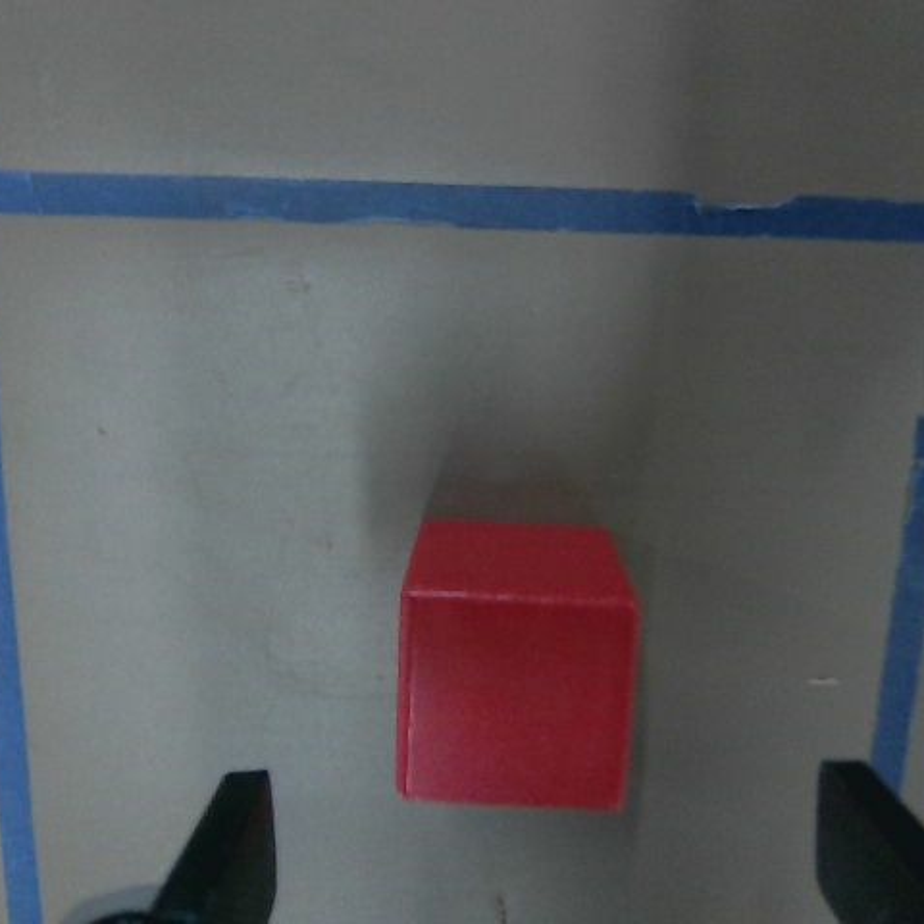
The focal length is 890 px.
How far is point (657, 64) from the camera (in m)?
0.199
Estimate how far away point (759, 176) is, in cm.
20.4
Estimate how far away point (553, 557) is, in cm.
20.1
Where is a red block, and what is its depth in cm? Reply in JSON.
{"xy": [516, 611], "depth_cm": 17.9}
